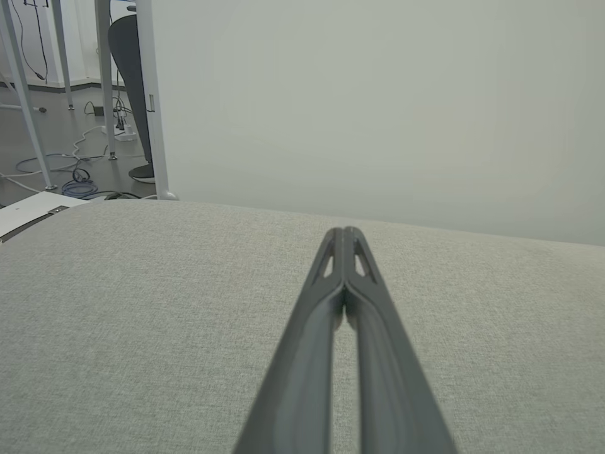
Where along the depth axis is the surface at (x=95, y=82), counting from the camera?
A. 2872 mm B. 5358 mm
A. 2872 mm

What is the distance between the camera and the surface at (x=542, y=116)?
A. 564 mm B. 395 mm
A. 564 mm

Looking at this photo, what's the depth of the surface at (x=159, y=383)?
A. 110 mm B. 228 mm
B. 228 mm

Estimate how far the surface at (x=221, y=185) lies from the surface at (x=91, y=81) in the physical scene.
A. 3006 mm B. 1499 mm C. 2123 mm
A. 3006 mm

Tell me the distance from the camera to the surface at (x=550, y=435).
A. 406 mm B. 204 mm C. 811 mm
B. 204 mm

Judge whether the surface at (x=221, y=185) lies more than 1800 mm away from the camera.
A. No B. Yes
A. No

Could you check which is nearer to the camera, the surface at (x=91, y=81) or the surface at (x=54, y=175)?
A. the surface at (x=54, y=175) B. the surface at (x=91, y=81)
A. the surface at (x=54, y=175)

